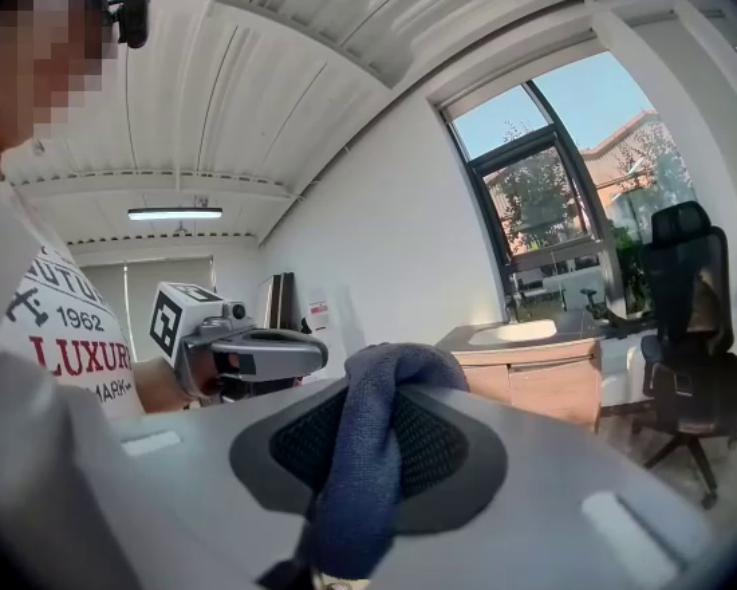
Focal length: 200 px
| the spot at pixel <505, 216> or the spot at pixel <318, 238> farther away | The spot at pixel <318, 238> |
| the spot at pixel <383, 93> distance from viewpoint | 1.32 metres |
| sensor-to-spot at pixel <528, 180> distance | 1.17 metres |
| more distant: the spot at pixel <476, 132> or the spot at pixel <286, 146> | The spot at pixel <286, 146> |
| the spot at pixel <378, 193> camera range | 1.80 metres |
